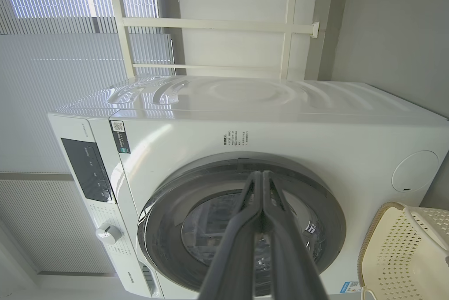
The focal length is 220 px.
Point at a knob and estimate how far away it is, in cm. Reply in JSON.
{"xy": [107, 234], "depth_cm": 44.8}
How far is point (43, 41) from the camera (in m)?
1.034
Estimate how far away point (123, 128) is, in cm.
37.2
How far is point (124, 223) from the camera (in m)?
0.466
